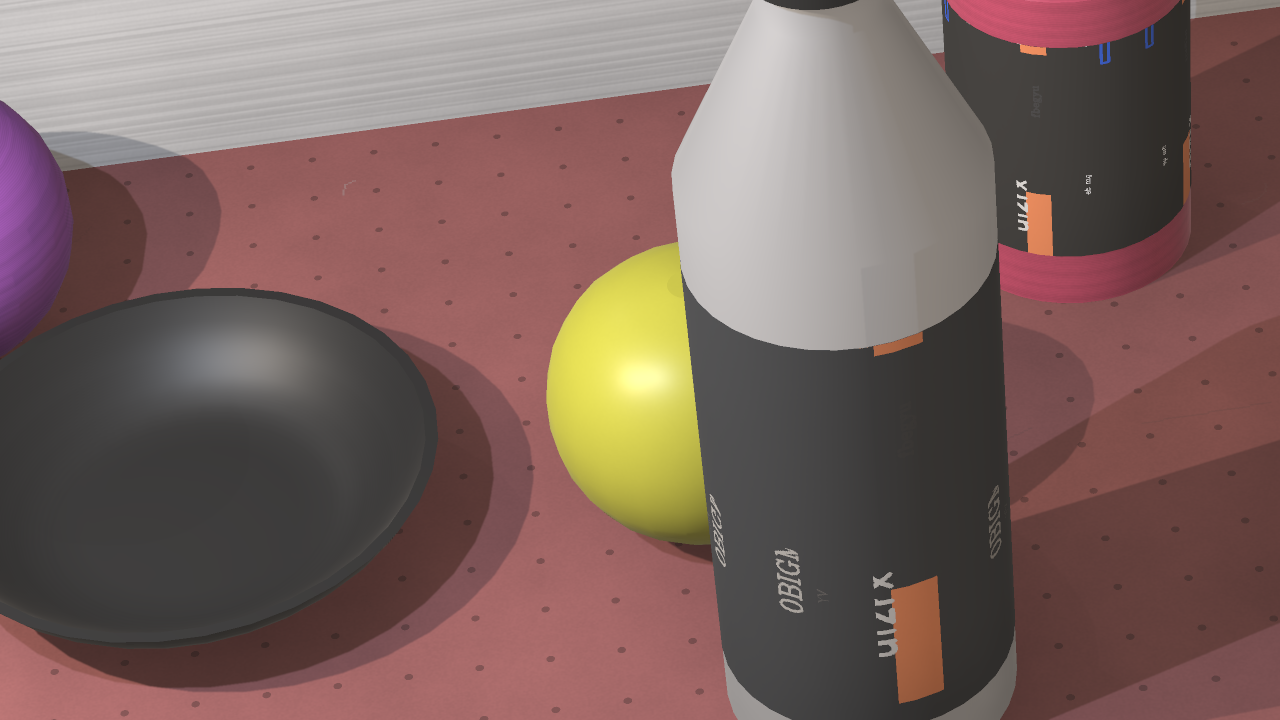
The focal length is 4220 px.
camera-to-bowl at (201, 464) distance = 101.6 centimeters
measured depth of the spot at (1167, 332) = 102.6 centimeters
camera range to the spot at (31, 556) = 99.4 centimeters
